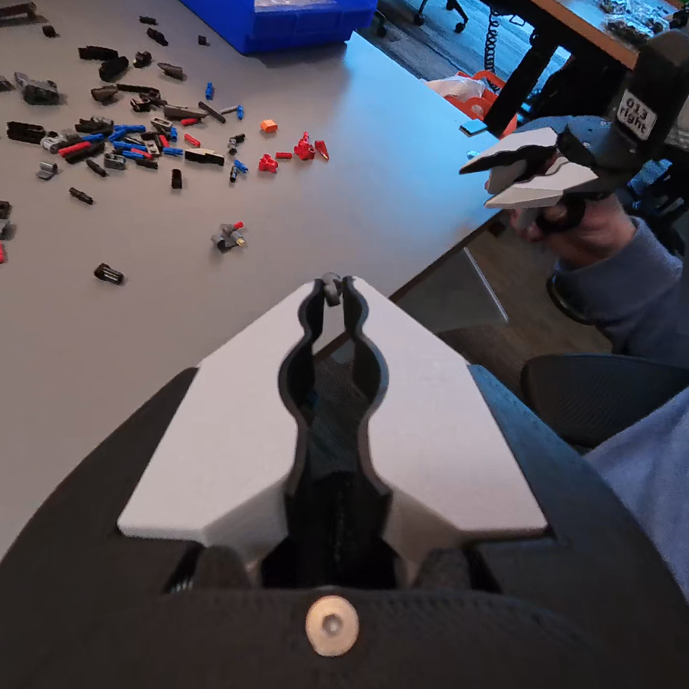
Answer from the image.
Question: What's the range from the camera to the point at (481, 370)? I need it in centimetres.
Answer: 9.5cm.

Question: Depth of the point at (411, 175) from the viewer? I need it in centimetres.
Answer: 44.8cm or so.

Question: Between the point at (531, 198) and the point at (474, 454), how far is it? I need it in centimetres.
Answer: About 34.6cm.

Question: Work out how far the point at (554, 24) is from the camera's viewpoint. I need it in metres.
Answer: The point at (554, 24) sits about 1.292m away.

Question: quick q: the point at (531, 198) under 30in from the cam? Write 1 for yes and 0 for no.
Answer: 1

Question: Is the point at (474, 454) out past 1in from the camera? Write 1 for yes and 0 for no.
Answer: 1

